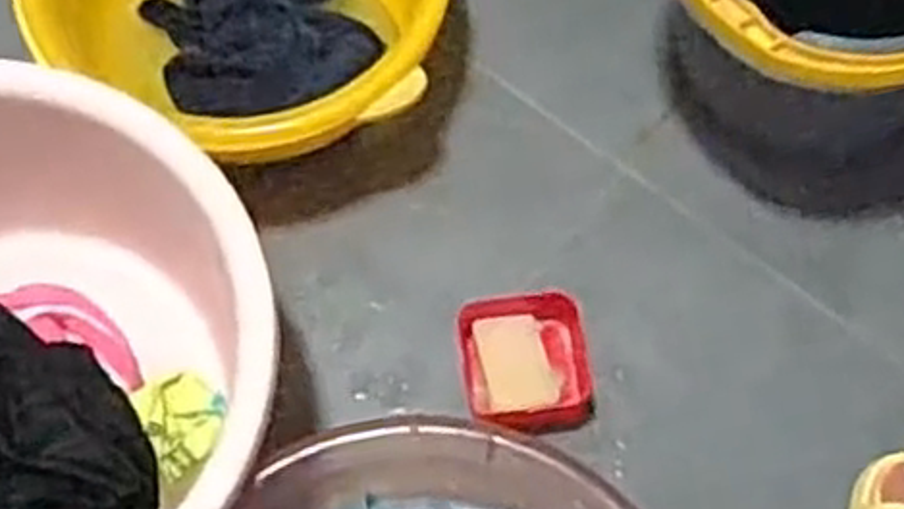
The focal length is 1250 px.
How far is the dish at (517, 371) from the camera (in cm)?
89.4
